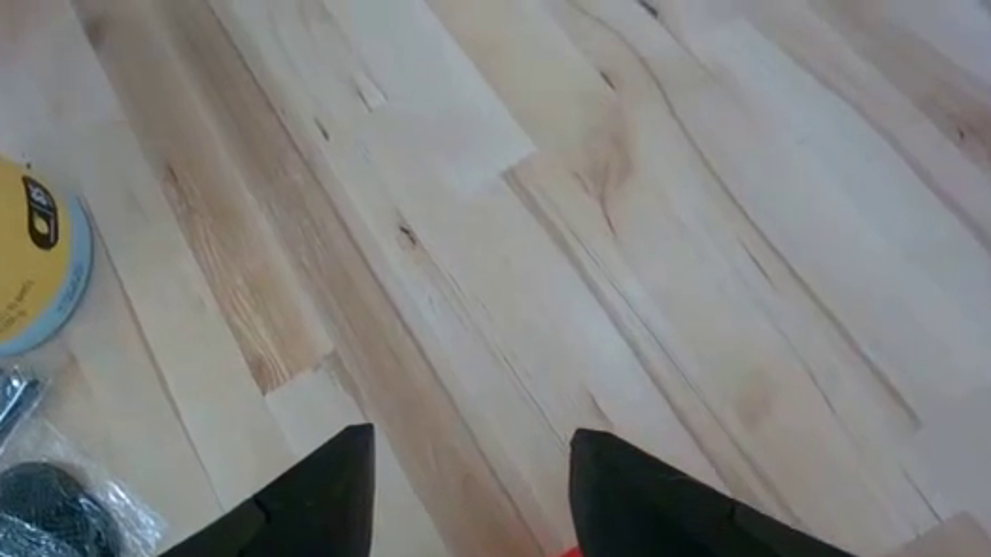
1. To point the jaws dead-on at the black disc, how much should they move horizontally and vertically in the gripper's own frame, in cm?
19.5 centimeters to the left, 13.8 centimeters down
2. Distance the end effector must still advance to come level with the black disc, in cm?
approximately 15.5 centimeters
